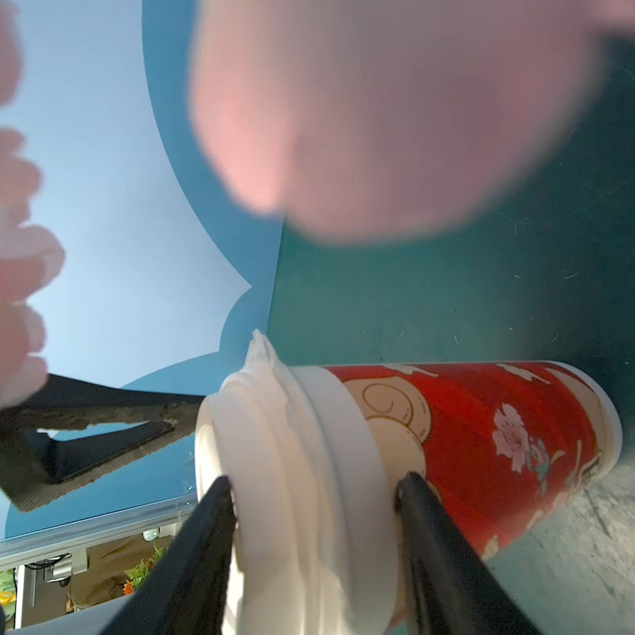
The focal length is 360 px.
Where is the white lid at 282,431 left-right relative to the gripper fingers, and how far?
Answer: left 0.7 cm
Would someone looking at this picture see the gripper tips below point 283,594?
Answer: no
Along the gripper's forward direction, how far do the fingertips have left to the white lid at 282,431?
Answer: 0.5 cm
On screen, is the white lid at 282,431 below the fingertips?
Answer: no
